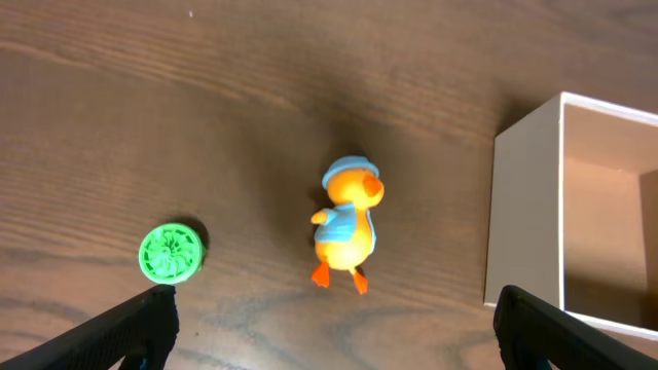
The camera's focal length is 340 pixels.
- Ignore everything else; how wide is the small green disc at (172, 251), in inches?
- Around 2.1 in across.
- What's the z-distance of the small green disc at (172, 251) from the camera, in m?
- Its depth is about 0.287 m.
